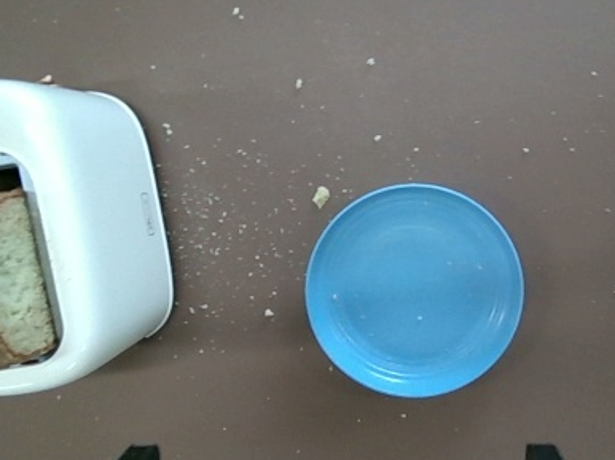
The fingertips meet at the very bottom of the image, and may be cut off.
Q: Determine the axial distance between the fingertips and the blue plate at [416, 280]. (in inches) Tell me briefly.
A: 16.3 inches forward.
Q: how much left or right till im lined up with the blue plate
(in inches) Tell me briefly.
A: My estimate is 1.6 inches right.
